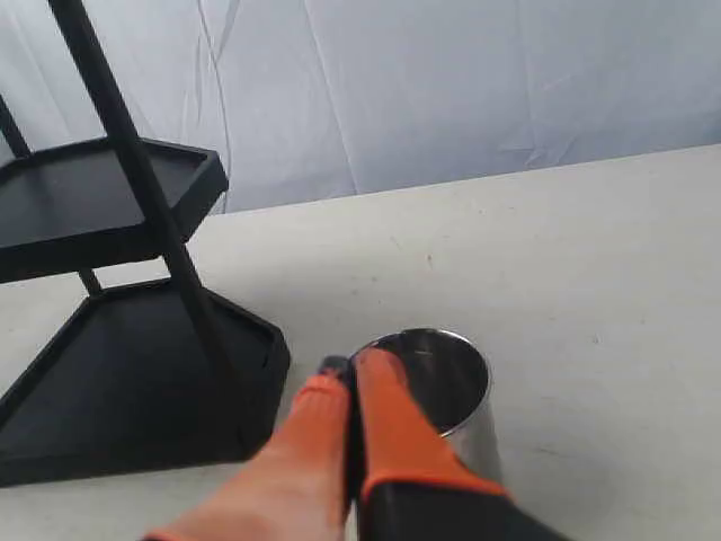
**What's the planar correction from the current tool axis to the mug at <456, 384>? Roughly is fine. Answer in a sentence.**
The in-plane displacement from the gripper axis to the mug at <456, 384> amounts to 2 inches to the right and 4 inches down.

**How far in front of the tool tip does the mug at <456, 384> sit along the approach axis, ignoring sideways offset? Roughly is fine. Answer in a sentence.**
Depth-wise, along the approach, the mug at <456, 384> lies in front of the fingers by 6 inches.

